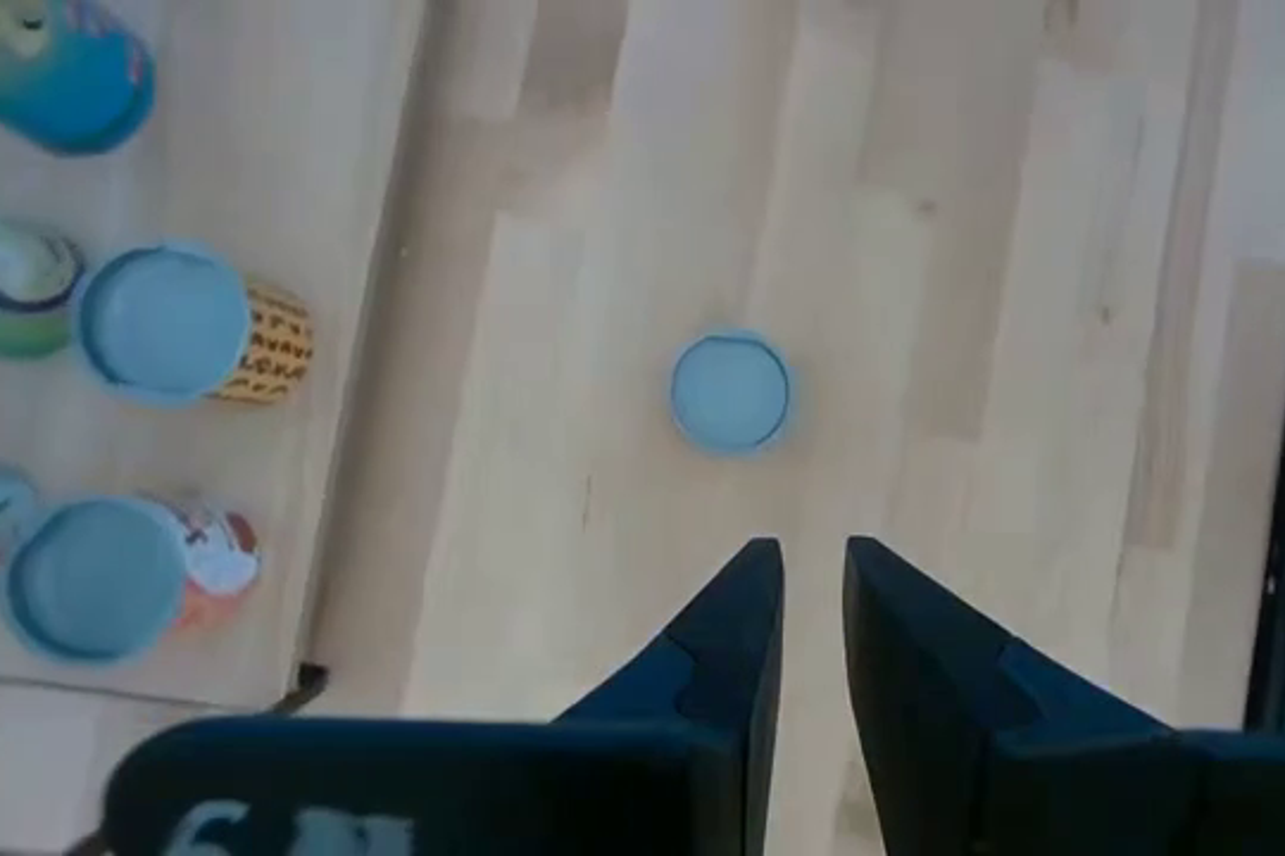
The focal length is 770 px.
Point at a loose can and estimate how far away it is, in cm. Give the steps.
Position in the image: (729, 393)
Opposite edges: (669, 393), (791, 393)
Span in the image = 791 − 669 = 122 px
Actual span ≈ 6.2 cm
Distance = focal length × actual span ÷ span in the image = 770 × 6.2 ÷ 122 = 39.1 cm
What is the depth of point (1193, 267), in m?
0.453
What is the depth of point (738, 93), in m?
0.425
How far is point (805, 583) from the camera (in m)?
0.421
